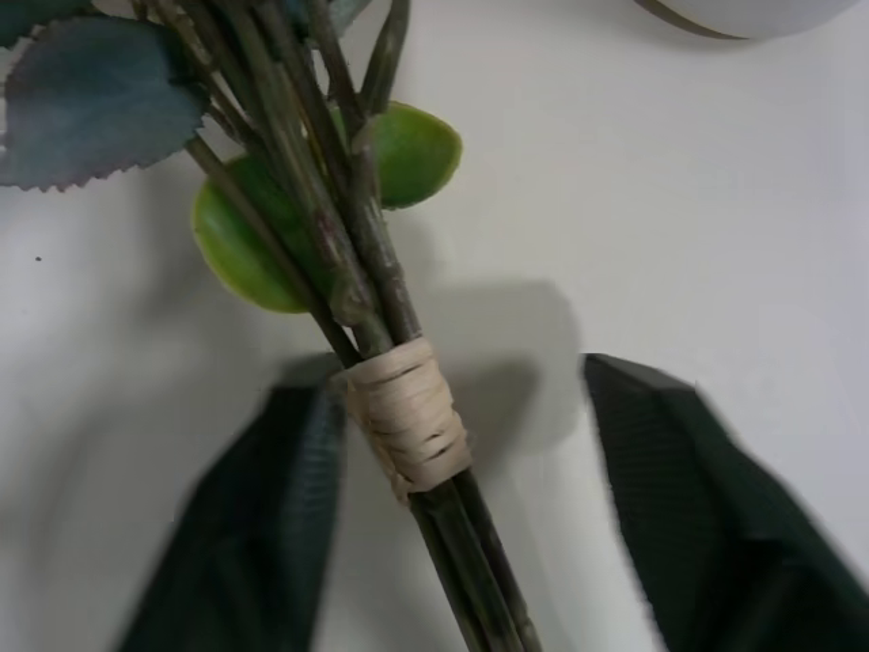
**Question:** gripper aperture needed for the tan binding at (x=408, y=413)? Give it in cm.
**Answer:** around 1.6 centimeters

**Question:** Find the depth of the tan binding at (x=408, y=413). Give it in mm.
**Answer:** around 86 millimeters

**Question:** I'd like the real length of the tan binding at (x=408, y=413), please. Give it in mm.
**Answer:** around 23 millimeters

